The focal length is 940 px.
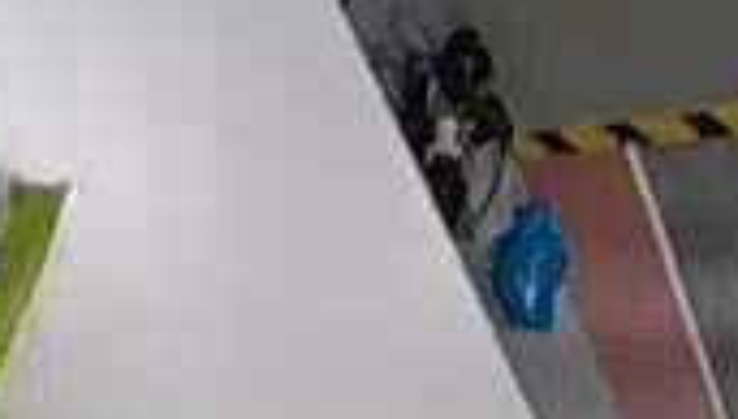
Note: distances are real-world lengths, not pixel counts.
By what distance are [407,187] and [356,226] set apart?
78mm

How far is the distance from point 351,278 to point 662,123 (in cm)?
190.1

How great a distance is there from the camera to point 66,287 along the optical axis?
0.39 meters

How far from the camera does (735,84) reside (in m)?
2.21

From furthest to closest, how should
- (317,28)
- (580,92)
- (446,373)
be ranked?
1. (580,92)
2. (446,373)
3. (317,28)

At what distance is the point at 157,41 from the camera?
452 millimetres

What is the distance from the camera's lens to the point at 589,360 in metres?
3.04

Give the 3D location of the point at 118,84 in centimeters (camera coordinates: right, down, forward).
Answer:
(-11.7, -5.8, 42.4)

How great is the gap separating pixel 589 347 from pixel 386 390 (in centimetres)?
252.2

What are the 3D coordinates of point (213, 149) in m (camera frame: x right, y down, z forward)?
(-0.083, -0.032, 0.488)

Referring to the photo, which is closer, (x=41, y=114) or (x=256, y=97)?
(x=41, y=114)

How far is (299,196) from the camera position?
0.55m

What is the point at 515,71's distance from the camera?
7.873 ft

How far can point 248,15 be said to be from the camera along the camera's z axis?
0.52 m

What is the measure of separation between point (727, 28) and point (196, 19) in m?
1.90

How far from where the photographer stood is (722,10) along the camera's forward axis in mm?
2117

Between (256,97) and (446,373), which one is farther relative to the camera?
(446,373)

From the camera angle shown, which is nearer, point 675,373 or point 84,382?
point 84,382

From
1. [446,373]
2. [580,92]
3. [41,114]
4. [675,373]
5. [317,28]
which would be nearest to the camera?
[41,114]

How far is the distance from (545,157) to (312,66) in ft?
7.48

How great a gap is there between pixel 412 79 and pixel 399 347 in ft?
5.09

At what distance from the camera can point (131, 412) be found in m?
0.42

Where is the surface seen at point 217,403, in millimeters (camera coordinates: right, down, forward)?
(-79, 99, 480)
